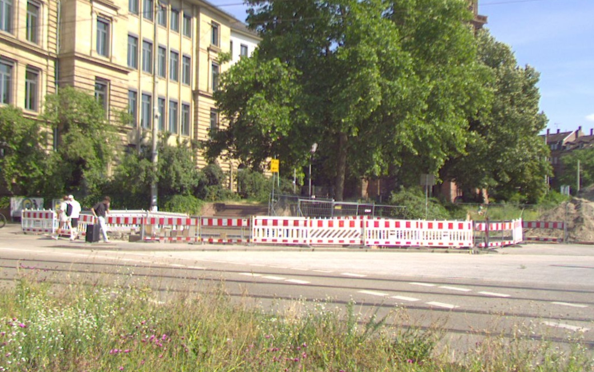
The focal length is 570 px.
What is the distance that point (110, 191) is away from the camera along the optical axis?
3099cm

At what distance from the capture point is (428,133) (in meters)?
34.7

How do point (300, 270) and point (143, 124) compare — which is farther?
point (143, 124)

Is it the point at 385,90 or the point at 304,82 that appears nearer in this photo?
the point at 385,90

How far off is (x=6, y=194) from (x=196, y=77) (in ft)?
72.8

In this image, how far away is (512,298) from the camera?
32.5ft

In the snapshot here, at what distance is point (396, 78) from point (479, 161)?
45.4 ft

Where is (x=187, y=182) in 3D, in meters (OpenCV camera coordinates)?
(-5.96, -0.21, 30.54)

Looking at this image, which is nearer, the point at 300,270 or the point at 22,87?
the point at 300,270

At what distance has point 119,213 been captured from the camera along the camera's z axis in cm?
2655

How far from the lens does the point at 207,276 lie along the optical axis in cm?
1171

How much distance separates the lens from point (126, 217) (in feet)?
87.1

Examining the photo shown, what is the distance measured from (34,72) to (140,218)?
686 inches

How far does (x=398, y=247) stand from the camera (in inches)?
932

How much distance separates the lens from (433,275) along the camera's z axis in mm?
12705

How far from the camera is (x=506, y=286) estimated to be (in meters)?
11.4

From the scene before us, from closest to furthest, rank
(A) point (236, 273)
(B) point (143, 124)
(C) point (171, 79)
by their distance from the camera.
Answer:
(A) point (236, 273)
(B) point (143, 124)
(C) point (171, 79)

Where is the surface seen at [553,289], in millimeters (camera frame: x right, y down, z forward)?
(4664, 1849, 10886)

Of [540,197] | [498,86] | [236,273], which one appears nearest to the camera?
[236,273]

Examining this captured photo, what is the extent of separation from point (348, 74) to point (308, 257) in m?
16.8

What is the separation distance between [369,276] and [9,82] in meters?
31.5

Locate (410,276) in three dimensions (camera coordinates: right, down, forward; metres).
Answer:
(2.44, 1.90, 12.63)

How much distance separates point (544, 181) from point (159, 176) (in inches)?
2207
